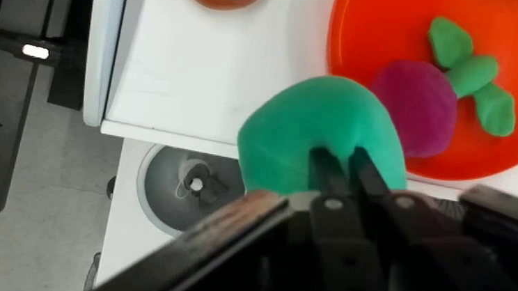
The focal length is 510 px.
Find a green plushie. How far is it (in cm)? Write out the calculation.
Position in the image: (327, 113)
Edges: (237, 138), (396, 131)
Size in pixels = √((396 - 237)² + (138 - 131)²) = 159 px
Physical size ≈ 5.7 cm
Distance from the camera = focal length · physical size / size in pixels = 510 · 5.7 / 159 = 18.3 cm
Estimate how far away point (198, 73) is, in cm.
32.9
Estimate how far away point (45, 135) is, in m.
1.119
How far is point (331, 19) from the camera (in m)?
0.318
